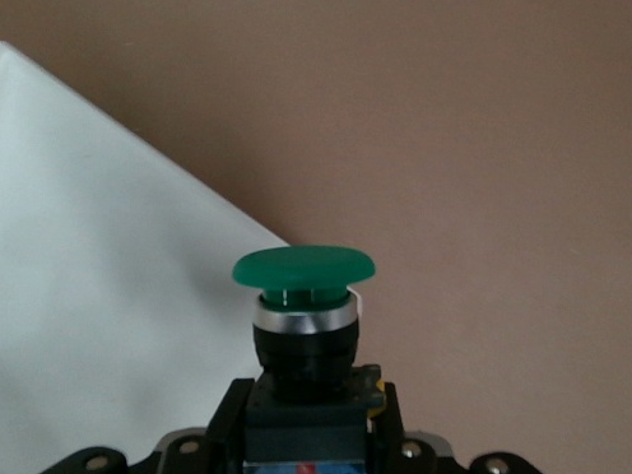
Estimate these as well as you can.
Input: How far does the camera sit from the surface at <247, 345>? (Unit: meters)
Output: roughly 0.298 m
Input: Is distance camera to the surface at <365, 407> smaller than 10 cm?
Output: no
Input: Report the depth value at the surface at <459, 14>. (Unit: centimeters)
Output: roughly 35.4 cm
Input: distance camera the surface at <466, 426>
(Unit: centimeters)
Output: roughly 35.8 cm
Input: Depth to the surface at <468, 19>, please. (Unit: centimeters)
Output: roughly 35.4 cm
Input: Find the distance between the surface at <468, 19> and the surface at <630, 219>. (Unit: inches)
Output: roughly 7.5 in
